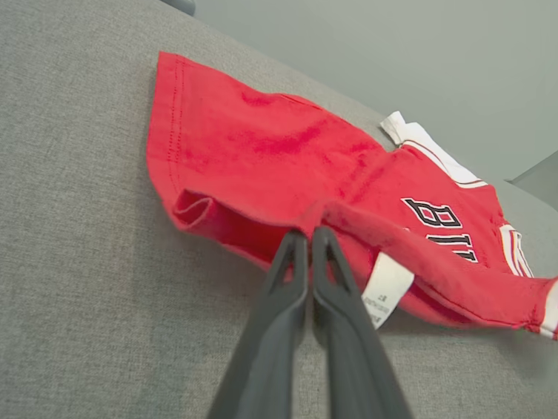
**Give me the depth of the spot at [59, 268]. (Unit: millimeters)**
162 millimeters

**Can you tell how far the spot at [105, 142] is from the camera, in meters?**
0.208 meters

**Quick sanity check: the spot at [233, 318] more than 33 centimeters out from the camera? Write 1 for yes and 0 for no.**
0

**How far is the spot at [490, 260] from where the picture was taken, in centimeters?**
32.4 centimeters

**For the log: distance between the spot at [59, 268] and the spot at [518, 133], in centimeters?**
94.5 centimeters

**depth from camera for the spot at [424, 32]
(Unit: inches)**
25.3 inches

